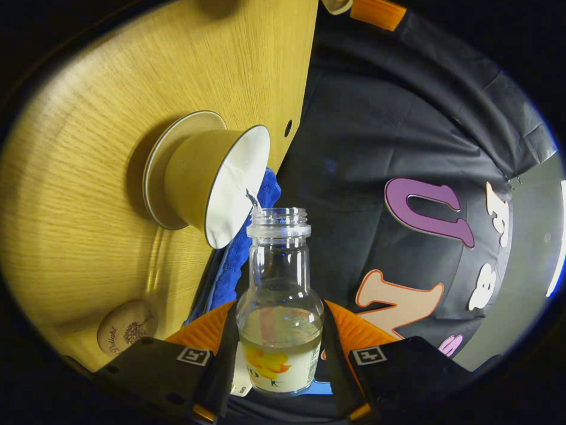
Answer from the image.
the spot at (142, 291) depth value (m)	0.147
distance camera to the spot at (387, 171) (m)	0.528
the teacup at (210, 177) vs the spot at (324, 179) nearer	teacup at (210, 177)
